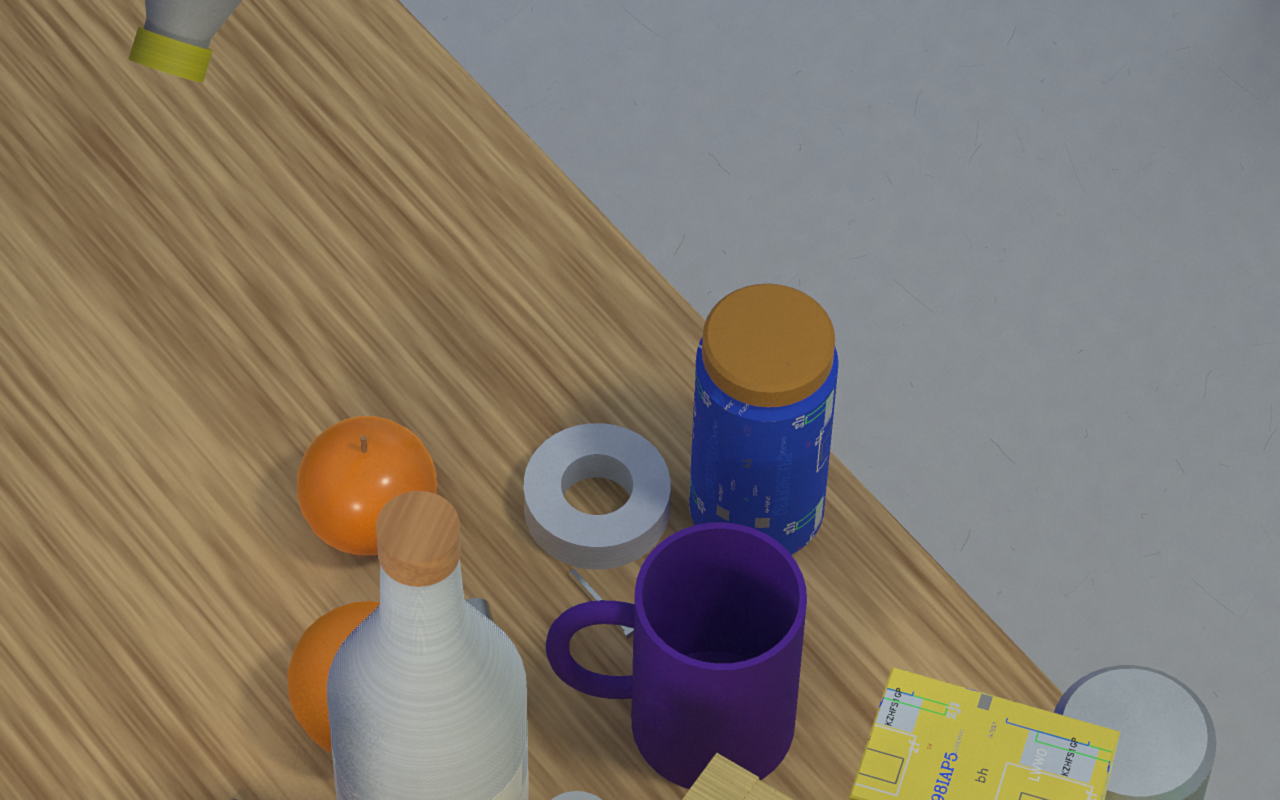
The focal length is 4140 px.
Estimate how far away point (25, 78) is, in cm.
196.7
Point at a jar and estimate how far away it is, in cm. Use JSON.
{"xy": [764, 413], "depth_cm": 172.3}
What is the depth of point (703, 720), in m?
1.708
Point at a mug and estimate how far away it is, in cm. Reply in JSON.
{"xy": [709, 619], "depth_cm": 177.1}
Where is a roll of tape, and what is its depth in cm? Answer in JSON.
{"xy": [589, 531], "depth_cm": 180.8}
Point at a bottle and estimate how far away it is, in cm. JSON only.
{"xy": [426, 676], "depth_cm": 152.6}
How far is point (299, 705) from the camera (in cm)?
173.3
